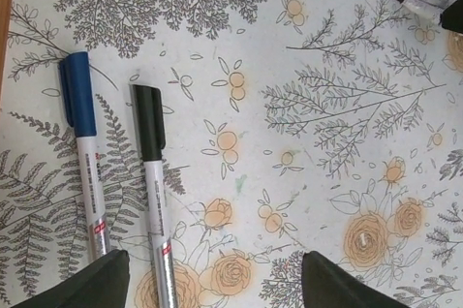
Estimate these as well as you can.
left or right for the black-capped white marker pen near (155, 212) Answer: left
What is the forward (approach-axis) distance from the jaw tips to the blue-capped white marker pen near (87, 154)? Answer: 7.4 cm
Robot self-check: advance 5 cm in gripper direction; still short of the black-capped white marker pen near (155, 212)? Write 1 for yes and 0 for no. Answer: 1
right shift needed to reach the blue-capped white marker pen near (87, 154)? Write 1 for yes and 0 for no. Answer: 0
